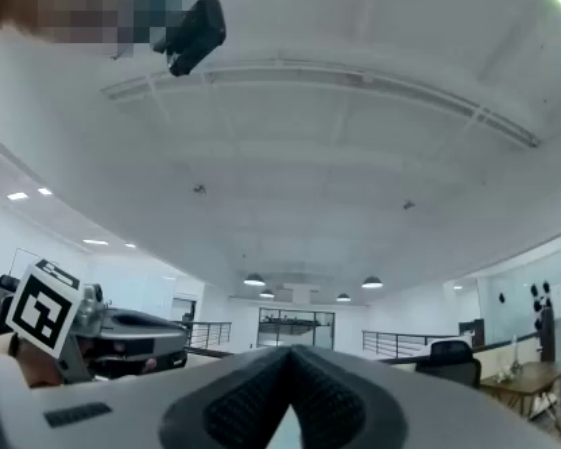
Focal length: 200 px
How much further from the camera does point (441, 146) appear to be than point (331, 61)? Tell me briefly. Roughly 0.80 m.
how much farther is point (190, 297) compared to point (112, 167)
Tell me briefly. 3.48 m more distance.
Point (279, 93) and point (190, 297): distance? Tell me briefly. They're about 6.00 m apart.
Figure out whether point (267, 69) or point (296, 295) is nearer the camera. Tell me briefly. Point (267, 69) is in front.
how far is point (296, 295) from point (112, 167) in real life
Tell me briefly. Somewhere around 6.53 m.
